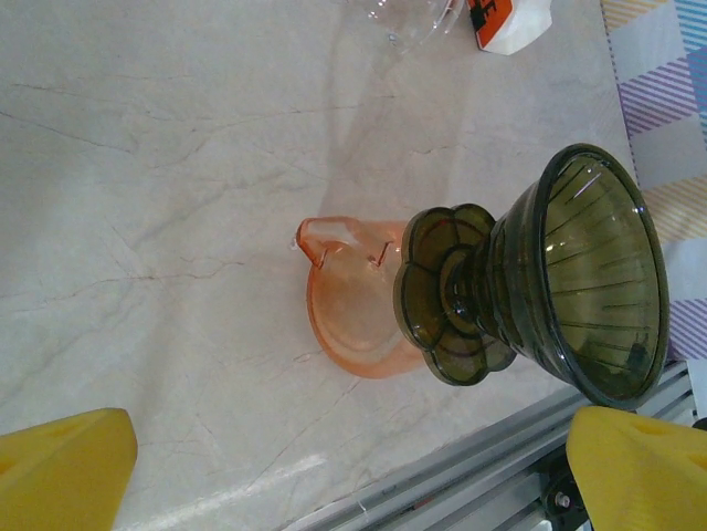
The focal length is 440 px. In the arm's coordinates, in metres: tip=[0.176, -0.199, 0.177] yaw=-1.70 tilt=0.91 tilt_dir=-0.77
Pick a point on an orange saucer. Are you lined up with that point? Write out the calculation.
Orange saucer: at (344, 321)
Where the gripper would land if lowered straight down: (153, 397)
Gap right in the image ≈ 0.106 m
Gap up in the image ≈ 0.043 m
Image right, in the arm's axes = (cos(yaw), sin(yaw)) = (cos(-1.70), sin(-1.70)) = (-0.129, -0.992)
Image up, in the arm's axes = (-sin(yaw), cos(yaw)) = (0.992, -0.129)
Move = gap right · image right + gap up · image up = 0.106 · (-0.129, -0.992) + 0.043 · (0.992, -0.129) = (0.029, -0.111) m
New position = tip + move = (0.176, -0.199) + (0.029, -0.111) = (0.205, -0.310) m
Distance to move = √(0.029² + (-0.111)²) = 0.115 m
Lined up (within 0.02 m)? 0.115 ≥ 0.02, so no
